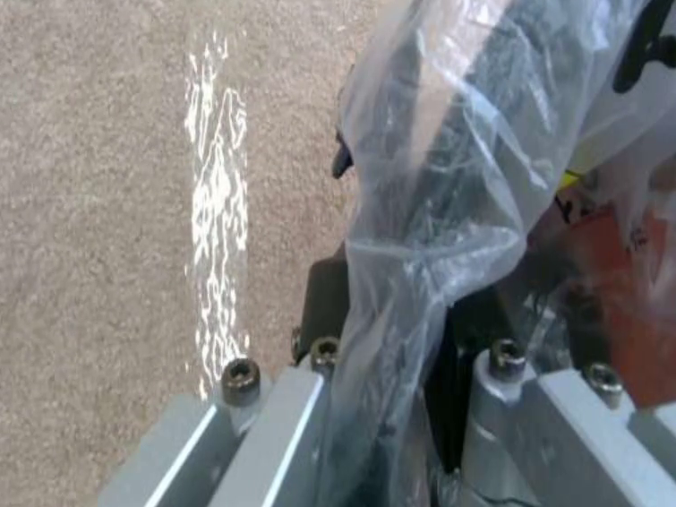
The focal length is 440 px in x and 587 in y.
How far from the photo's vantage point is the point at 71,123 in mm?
278

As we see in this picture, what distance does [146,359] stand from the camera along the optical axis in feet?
0.896

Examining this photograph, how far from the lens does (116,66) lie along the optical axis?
28.3 cm

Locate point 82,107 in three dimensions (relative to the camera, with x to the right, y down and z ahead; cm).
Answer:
(-16.0, -6.9, 28.0)

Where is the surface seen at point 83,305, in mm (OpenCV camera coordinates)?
(-158, 24, 276)

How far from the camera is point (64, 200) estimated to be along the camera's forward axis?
273 millimetres

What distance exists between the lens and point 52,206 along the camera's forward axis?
27.6 cm

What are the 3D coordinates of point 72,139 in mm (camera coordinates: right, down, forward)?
(-164, -53, 276)

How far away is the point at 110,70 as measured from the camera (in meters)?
0.283

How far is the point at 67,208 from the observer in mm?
273

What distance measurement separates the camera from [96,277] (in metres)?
0.276

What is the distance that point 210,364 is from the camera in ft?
0.902
